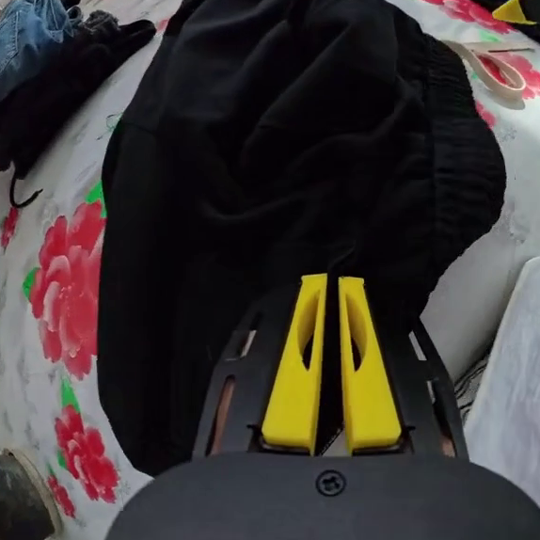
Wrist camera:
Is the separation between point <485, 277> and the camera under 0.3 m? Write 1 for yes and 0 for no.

1

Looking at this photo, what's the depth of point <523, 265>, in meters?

Around 0.103 m.

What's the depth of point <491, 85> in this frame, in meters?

Depth: 0.131 m.

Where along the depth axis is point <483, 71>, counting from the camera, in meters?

Point <483, 71> sits about 0.133 m away.

